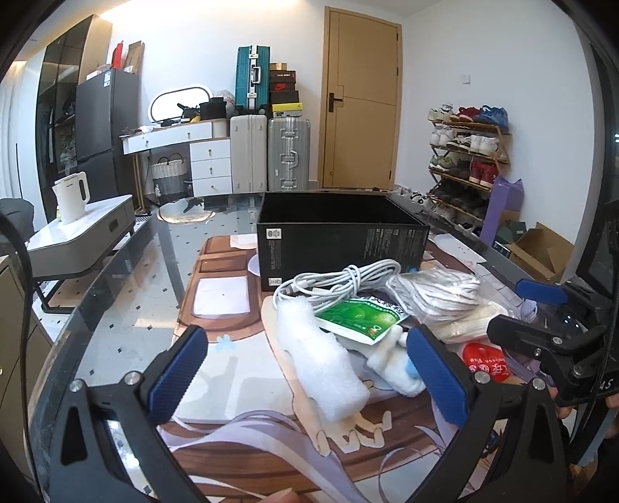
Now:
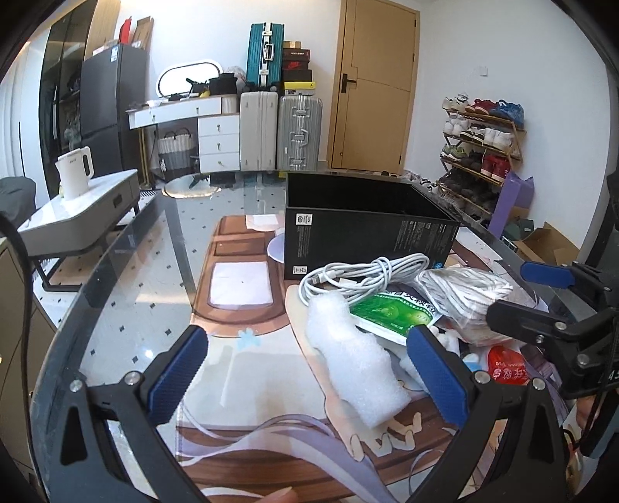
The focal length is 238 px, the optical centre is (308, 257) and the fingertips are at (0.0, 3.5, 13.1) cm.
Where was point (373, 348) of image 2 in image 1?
[335, 348]
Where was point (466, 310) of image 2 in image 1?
[427, 307]
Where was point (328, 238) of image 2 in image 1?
[299, 250]
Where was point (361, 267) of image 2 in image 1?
[331, 276]
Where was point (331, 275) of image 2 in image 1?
[303, 285]
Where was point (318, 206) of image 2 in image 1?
[287, 221]
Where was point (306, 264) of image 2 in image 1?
[280, 276]
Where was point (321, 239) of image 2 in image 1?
[292, 251]
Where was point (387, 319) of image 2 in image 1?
[352, 321]
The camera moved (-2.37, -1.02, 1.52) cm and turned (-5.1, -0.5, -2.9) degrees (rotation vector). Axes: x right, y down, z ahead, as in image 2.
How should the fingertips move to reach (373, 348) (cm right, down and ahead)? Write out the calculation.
Same point in image 1: (335, 348)
Lens distortion: too large to triangulate
Depth: about 12.3 cm
Right of the camera: about 3.6 cm
Down from the camera: about 5.1 cm
Offset = (right, down, depth) - fingertips = (3.6, 5.1, 12.3) - (0.0, 3.5, 13.1) = (3.6, 1.6, -0.8) cm
Between the fingers? maybe
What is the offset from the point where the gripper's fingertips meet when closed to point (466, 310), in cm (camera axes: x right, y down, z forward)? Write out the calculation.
Same point in image 1: (427, 307)
Lens distortion: too large to triangulate
Depth: about 12.7 cm
Right of the camera: about 10.3 cm
Down from the camera: about 3.5 cm
Offset = (right, down, depth) - fingertips = (10.3, 3.5, 12.7) - (0.0, 3.5, 13.1) = (10.3, 0.0, -0.4) cm
Between the fingers? no
